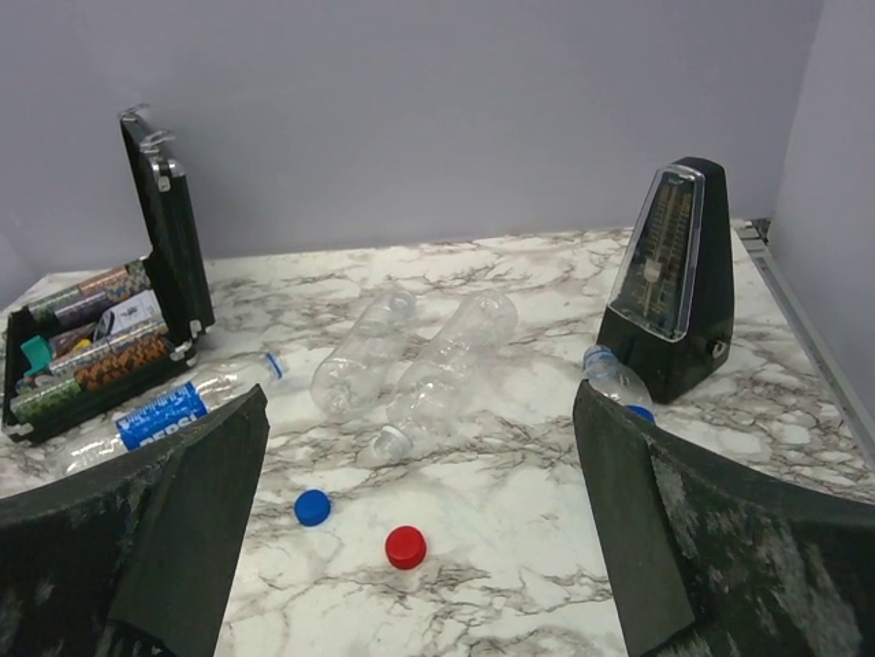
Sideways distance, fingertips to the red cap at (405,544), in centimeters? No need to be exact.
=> Looks like 2 centimeters left.
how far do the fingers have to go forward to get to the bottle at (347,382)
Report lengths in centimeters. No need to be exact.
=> 21 centimeters forward.
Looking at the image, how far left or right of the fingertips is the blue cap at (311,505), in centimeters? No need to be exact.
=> Best guess: 10 centimeters left.
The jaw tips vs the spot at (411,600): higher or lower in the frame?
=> The jaw tips are higher in the frame.
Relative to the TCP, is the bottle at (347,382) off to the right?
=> no
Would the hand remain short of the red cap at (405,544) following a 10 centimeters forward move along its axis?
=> no
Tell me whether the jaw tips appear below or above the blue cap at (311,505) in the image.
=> The jaw tips appear above the blue cap at (311,505) in the image.
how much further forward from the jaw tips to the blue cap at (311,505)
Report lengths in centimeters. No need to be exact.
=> Around 10 centimeters forward.
